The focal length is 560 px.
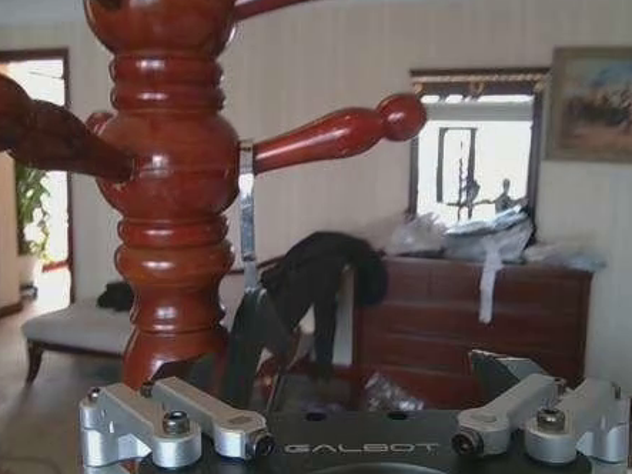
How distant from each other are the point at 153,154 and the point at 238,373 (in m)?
0.135

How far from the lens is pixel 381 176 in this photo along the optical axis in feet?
11.159

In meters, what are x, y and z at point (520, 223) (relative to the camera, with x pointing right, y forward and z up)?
(1.039, 2.862, 0.069)

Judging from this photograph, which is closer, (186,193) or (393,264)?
(186,193)

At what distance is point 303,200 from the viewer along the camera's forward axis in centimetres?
354.9

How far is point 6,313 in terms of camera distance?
4751mm

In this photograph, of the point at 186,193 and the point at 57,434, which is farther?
the point at 57,434

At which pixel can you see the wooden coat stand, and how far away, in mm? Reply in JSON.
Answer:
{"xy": [163, 169], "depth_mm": 313}

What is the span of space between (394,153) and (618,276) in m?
1.431

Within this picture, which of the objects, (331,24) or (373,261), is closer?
(373,261)

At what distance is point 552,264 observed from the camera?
9.083 ft

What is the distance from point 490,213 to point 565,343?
82.7 centimetres

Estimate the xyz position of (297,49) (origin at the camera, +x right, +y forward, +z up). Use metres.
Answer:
(-0.115, 3.455, 1.157)

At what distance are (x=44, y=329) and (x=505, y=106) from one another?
2958 millimetres

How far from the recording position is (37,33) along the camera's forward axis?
393.7cm

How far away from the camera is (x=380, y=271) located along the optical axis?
2.913 m

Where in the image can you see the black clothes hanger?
[246, 299]

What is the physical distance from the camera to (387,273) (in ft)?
9.679

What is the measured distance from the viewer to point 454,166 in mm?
3235
